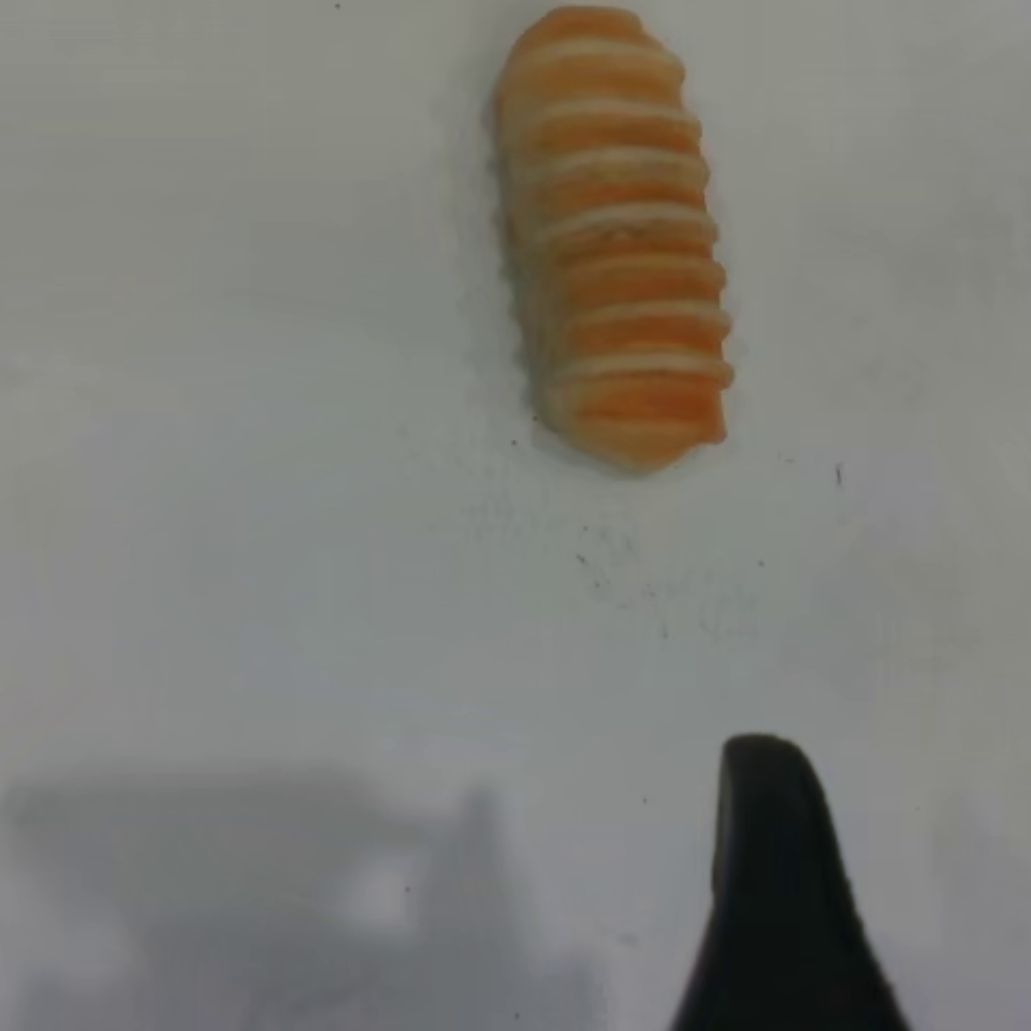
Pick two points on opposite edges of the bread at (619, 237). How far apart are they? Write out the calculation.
True size ≈ 6.2 cm
Edge pixels: (513, 253), (713, 223)
Apparent size = √((713 - 513)² + (253 - 223)²) = 202 px
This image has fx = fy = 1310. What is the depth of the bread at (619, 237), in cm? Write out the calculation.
Depth = focal length · true size / apparent size = 1310 · 6.2 / 202 = 40.2 cm
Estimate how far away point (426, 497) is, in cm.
40.5
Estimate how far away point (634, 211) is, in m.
0.39
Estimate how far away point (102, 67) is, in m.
0.41
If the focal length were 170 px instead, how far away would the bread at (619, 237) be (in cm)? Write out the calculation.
Depth = focal length · true size / apparent size = 170 · 6.2 / 202 = 5.2 cm
